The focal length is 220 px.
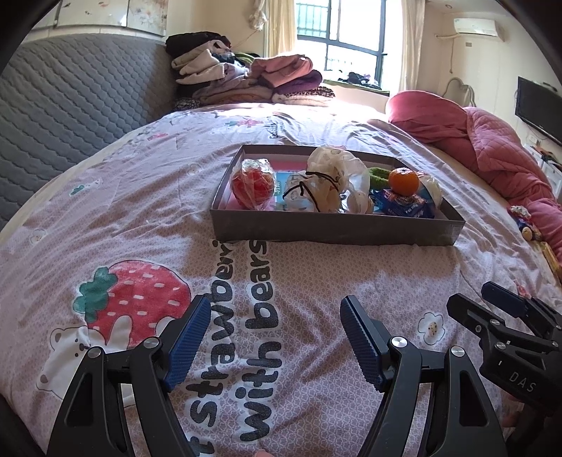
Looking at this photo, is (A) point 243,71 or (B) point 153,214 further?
(A) point 243,71

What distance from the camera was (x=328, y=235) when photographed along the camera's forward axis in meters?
0.201

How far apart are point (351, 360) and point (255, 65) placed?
1.412 meters

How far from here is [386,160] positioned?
367 mm

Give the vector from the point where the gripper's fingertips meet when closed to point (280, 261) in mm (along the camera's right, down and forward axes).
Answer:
(3, -17, 54)

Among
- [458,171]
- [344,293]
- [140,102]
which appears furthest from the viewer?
[140,102]

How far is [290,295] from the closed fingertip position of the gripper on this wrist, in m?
0.028

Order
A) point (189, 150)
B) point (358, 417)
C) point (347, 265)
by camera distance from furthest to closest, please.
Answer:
point (189, 150) > point (347, 265) > point (358, 417)

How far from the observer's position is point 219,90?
1.028 m

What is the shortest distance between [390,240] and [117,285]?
0.872 ft

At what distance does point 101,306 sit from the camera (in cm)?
13.1

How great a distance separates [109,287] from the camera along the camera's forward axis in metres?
0.144

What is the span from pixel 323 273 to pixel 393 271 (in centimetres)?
6.8

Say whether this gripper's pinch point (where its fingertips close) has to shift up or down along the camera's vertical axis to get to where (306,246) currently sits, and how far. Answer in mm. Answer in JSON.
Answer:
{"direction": "up", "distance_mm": 30}

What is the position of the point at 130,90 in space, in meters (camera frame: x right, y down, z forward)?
(-0.668, -0.686, 0.631)

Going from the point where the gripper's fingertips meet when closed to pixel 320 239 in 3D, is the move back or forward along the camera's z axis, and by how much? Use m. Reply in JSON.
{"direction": "forward", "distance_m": 0.073}

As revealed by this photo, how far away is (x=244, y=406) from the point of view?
98 mm

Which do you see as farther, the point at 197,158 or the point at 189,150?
the point at 189,150

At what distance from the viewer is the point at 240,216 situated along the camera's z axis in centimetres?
18.8

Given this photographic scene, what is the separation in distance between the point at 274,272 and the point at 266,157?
259mm

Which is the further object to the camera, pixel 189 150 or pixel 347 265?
pixel 189 150

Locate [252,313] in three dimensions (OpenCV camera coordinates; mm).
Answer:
(-18, 50, 144)

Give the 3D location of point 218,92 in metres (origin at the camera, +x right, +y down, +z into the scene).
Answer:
(-0.353, -0.885, 1.038)

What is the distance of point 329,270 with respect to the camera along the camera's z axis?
177 mm

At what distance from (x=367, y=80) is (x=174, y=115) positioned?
2935 millimetres

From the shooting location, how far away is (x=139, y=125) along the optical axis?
75.4cm

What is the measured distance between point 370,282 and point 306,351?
81 mm
